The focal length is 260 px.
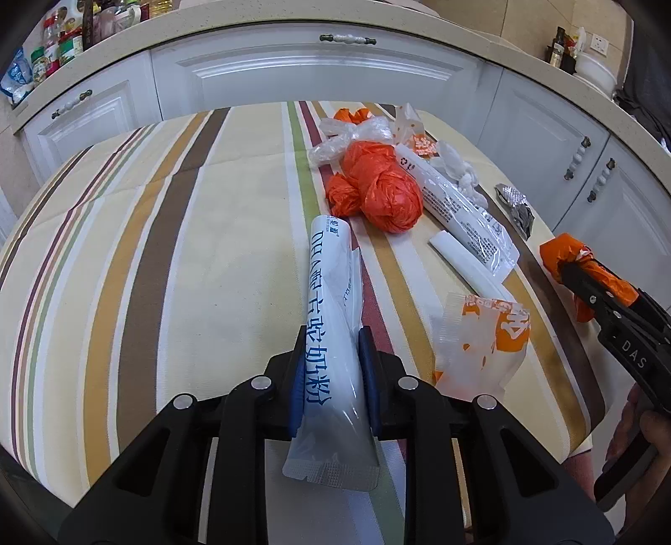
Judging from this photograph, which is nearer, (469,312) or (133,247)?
(469,312)

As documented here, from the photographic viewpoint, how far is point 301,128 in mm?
288

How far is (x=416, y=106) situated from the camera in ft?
1.817

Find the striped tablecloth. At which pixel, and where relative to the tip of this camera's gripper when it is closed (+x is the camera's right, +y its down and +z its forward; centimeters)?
[167, 260], offset (-11.7, -4.2, 2.1)

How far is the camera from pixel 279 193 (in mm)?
200

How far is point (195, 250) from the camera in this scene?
158 millimetres

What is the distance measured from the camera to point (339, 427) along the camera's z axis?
76mm

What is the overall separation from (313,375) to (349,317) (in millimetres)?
32

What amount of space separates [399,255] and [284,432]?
133 millimetres

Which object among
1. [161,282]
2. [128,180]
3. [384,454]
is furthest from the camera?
[128,180]

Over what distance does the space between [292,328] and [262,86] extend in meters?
0.512

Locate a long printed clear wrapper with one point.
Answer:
[456,209]

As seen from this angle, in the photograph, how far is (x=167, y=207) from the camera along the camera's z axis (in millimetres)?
184

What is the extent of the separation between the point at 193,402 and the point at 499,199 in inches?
11.74

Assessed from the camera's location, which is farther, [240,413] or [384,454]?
[384,454]

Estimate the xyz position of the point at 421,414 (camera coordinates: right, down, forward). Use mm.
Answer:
(23, 39, 61)

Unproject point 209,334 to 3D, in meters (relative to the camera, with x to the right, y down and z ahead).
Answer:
(-0.069, 0.034, 0.125)

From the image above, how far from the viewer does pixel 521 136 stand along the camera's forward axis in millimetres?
470

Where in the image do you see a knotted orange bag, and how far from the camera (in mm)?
(377, 193), 148 mm

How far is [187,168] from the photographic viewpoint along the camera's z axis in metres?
0.222
